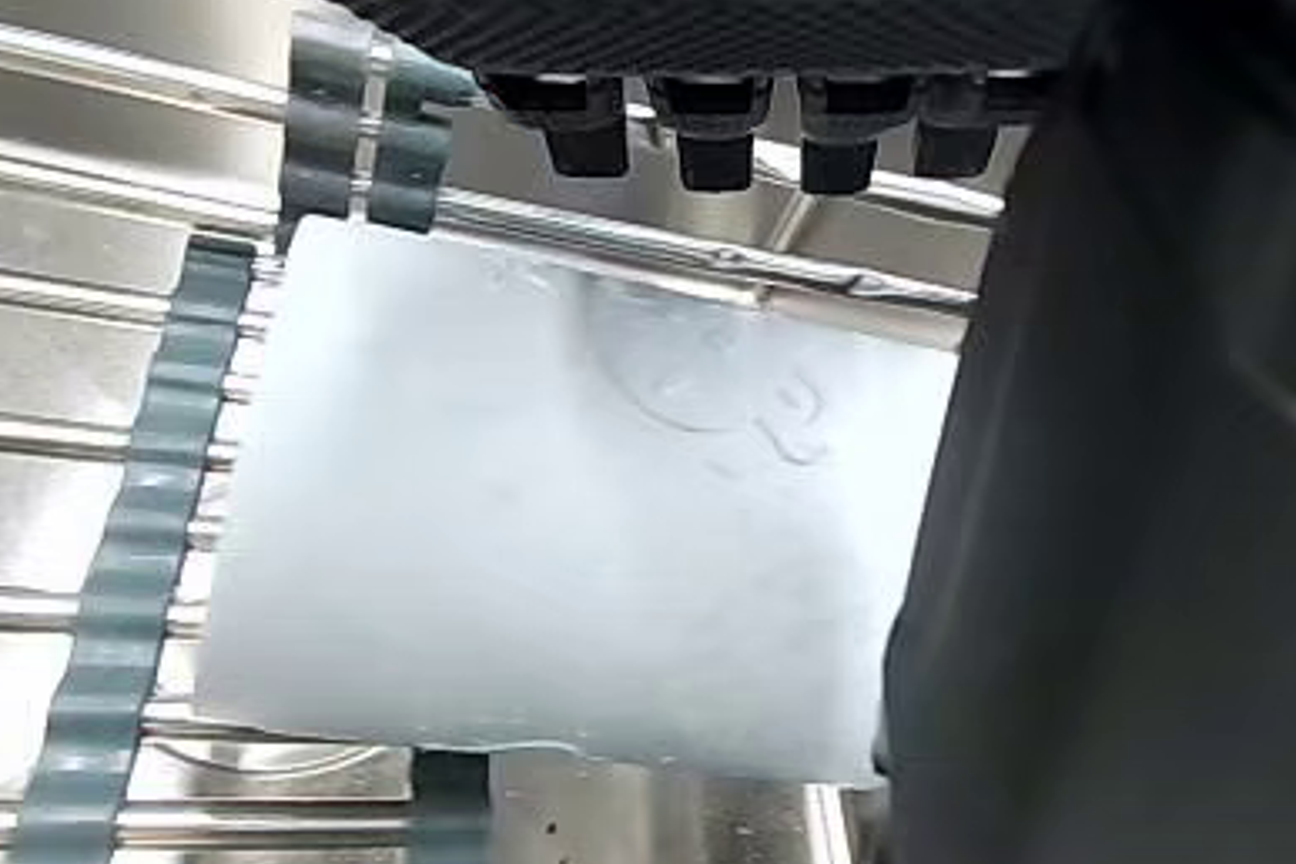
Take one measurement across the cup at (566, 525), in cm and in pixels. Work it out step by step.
Physical span ≈ 7.7 cm
Endpoints: (523, 748), (615, 278)
Apparent span = √((615 - 523)² + (748 - 278)²) = 479 px
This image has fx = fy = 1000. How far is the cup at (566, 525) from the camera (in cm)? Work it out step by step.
Distance = focal length · physical span / apparent span = 1000 · 7.7 / 479 = 16.1 cm
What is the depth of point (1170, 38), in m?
0.053
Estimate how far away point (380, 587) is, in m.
0.149
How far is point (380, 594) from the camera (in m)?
0.149
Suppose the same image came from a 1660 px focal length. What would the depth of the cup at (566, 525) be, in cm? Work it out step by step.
Distance = focal length · physical span / apparent span = 1660 · 7.7 / 479 = 26.7 cm
